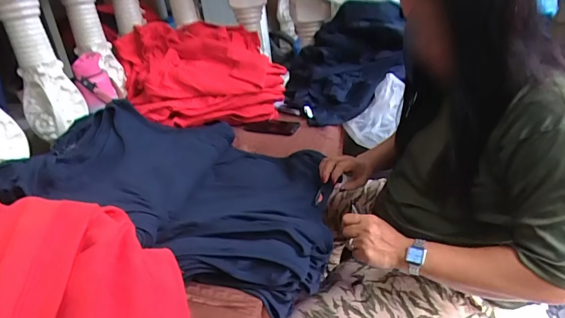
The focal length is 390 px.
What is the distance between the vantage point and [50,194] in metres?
0.711

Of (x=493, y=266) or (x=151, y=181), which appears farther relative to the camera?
(x=151, y=181)

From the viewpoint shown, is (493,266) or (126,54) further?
(126,54)

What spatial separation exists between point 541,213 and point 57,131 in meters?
1.061

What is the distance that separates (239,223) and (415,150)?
0.376m

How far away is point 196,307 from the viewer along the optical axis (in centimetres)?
61.8

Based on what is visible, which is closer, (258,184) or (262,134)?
(258,184)

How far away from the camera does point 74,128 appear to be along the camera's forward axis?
39.32 inches

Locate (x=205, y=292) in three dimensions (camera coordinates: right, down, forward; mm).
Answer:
(-129, 224, 661)

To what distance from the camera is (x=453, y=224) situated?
0.693 m

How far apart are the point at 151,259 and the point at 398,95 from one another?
1.029 meters

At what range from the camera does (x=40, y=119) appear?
1.013 meters

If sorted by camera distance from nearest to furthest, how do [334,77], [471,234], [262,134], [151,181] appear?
[471,234] → [151,181] → [262,134] → [334,77]

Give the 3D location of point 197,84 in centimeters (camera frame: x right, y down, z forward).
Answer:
(-25.8, -22.7, 119.6)

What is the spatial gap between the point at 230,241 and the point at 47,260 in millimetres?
427

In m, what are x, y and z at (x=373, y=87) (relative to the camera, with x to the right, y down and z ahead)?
(0.289, -0.226, 1.233)

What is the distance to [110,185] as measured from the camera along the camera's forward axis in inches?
30.72

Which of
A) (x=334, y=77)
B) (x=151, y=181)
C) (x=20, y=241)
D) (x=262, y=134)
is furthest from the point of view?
(x=334, y=77)

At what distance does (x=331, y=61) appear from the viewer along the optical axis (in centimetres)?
131.0

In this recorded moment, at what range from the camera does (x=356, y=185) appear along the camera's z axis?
2.732 feet

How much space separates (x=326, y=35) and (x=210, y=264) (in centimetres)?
103.6

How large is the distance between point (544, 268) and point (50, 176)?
817 millimetres

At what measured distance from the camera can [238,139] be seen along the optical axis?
1.106 metres
